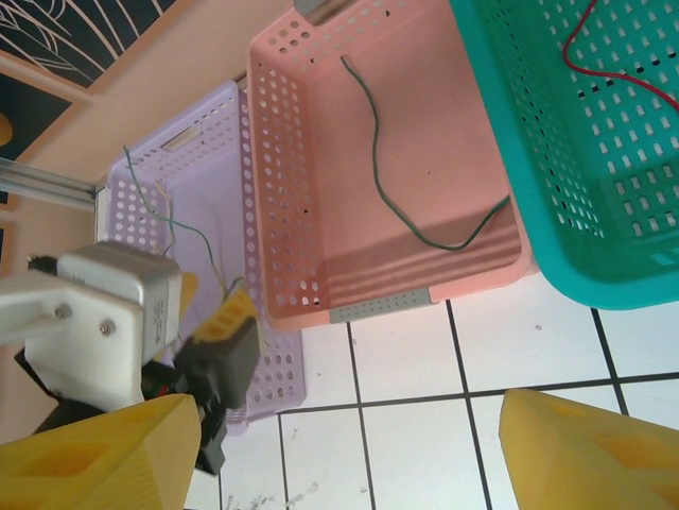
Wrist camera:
Question: How far back from the lens is the spot at pixel (89, 17) (meters)? A rough figure will do.
Answer: 0.46 meters

Question: For this image, is the camera closer to the spot at pixel (285, 397) or not, when compared with the spot at pixel (489, 162)? Write 1 for yes and 0 for no.
Answer: 0

Question: which one is more distant the spot at pixel (485, 451) or the spot at pixel (206, 387)
Answer: The spot at pixel (485, 451)

Question: Estimate the distance from the camera to the spot at pixel (437, 403). Answer in meters. A rough figure will do.
Answer: 0.33 meters

Question: Camera distance of the spot at pixel (365, 402) (meters)? A rough figure will do.
Answer: 0.37 meters

Question: Between the spot at pixel (489, 162) and the spot at pixel (485, 451), how far is it (meters)? A rough figure will do.
Answer: 0.22 meters

